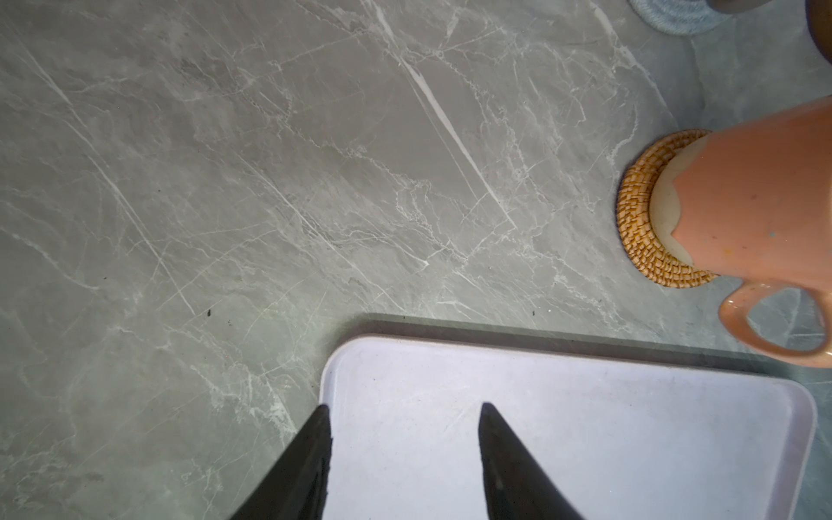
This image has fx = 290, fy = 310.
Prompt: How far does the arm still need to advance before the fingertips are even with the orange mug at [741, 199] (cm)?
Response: 8cm

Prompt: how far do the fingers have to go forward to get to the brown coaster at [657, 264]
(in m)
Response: 0.13m

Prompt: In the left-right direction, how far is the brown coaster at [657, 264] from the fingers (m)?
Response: Right: 0.19m

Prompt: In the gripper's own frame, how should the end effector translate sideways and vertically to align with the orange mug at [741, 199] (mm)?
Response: Right: 168mm, up: 45mm

